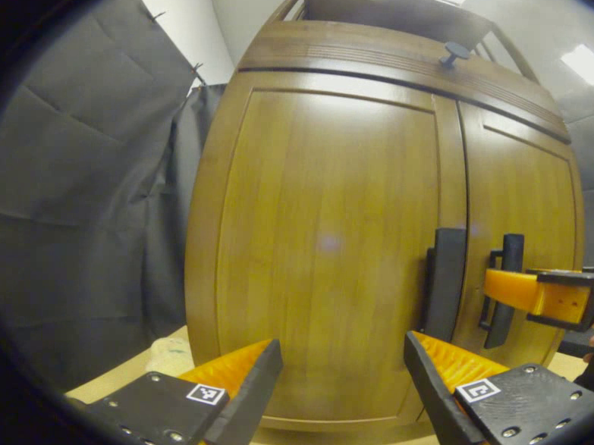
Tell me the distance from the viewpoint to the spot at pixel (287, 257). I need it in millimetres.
143 mm

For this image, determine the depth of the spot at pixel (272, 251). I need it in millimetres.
144 mm

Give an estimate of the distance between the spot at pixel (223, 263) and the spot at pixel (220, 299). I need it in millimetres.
27 mm

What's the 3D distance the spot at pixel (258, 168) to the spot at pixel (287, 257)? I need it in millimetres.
64 mm

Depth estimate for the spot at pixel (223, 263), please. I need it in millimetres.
146 mm

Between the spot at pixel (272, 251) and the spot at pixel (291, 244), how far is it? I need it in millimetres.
12 mm

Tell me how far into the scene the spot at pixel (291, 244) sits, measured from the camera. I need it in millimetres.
143 mm

